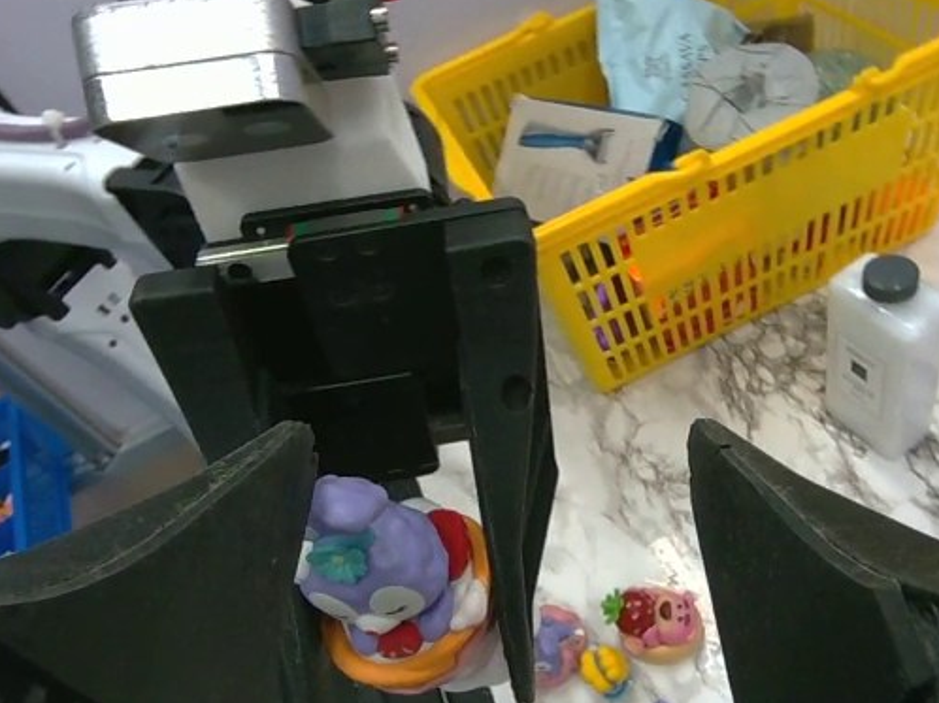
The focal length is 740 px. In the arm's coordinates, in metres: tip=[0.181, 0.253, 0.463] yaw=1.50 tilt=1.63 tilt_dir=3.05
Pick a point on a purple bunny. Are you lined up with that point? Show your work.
Purple bunny: at (376, 558)
Spot straight below the gripper: below the picture
Error right in the picture ≈ -0.037 m
Error up in the picture ≈ -0.009 m, after correcting for the viewing angle (in raw pixels, the point is above the landing spot)
Picture right, in the arm's axes = (cos(yaw), sin(yaw)) = (cos(1.50), sin(1.50)) = (0.071, 0.997)
Picture up, in the arm's axes = (-sin(yaw), cos(yaw)) = (-0.997, 0.071)
Move = error right × picture right + error up × picture up = -0.037 × (0.071, 0.997) + (-0.009) × (-0.997, 0.071) = (0.006, -0.038) m
Target = tip + move = (0.181, 0.253) + (0.006, -0.038) = (0.187, 0.215) m
Length of the move = √(0.006² + (-0.038)²) = 0.038 m
Lined up (within 0.02 m)? 0.038 ≥ 0.02, so no
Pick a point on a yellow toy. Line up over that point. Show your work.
Yellow toy: at (602, 664)
Spot straight below the gripper: below the picture
Error right in the picture ≈ -0.046 m
Error up in the picture ≈ 0.100 m
Picture right, in the arm's axes = (cos(yaw), sin(yaw)) = (cos(1.50), sin(1.50)) = (0.071, 0.997)
Picture up, in the arm's axes = (-sin(yaw), cos(yaw)) = (-0.997, 0.071)
Move = error right × picture right + error up × picture up = -0.046 × (0.071, 0.997) + 0.100 × (-0.997, 0.071) = (-0.103, -0.039) m
Target = tip + move = (0.181, 0.253) + (-0.103, -0.039) = (0.078, 0.214) m
Length of the move = √((-0.103)² + (-0.039)²) = 0.110 m
Lined up to begin with (within 0.02 m)? 0.110 ≥ 0.02, so no
